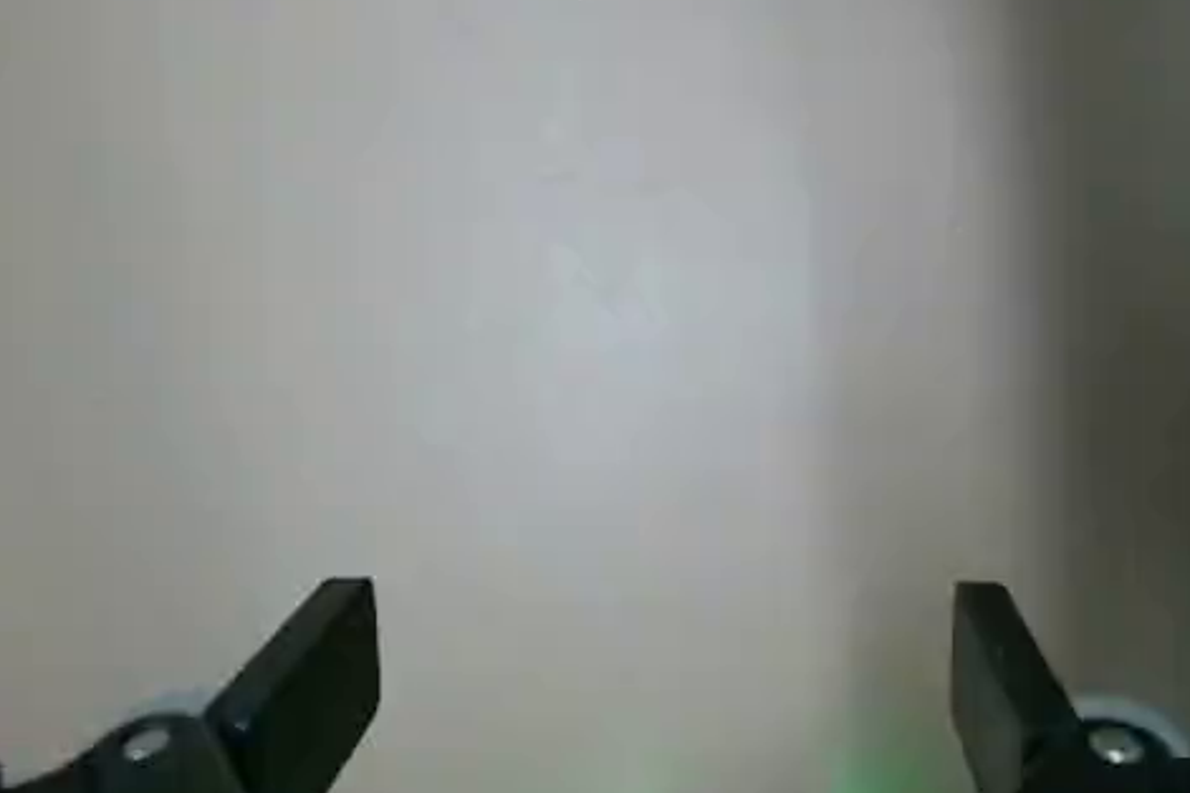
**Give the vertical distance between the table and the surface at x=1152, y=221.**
around 0.0cm

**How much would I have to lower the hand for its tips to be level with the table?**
around 43.7cm

